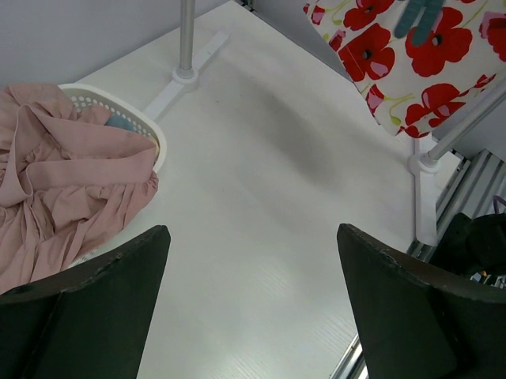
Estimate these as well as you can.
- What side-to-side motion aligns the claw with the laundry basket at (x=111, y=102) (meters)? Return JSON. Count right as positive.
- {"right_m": -0.225}
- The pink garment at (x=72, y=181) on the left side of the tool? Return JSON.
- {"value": true}
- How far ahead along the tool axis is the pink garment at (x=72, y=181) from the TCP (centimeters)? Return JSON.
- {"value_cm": 17.3}
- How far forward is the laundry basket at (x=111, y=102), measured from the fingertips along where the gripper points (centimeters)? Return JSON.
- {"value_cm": 34.2}
